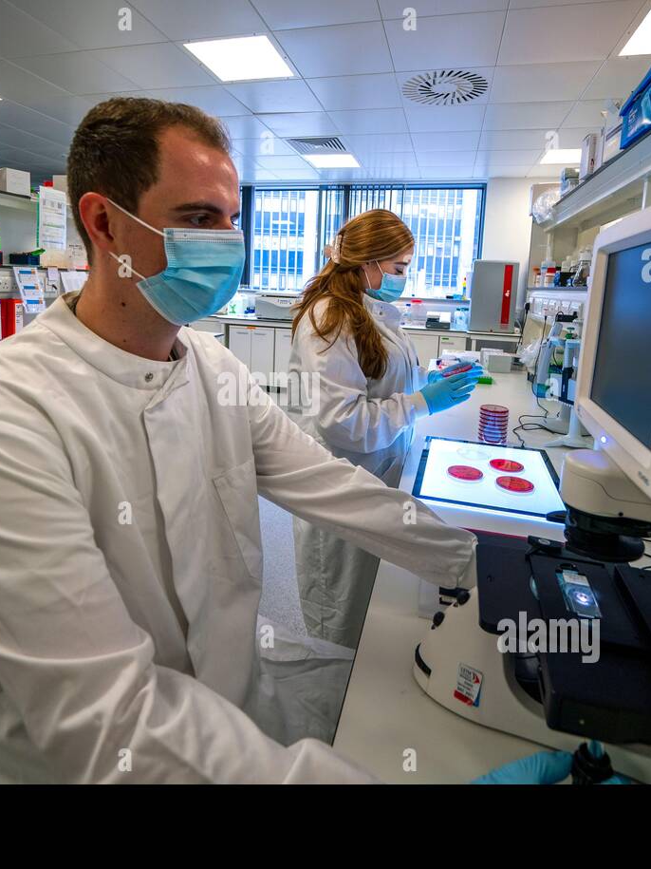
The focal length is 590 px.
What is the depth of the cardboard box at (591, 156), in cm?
270.9
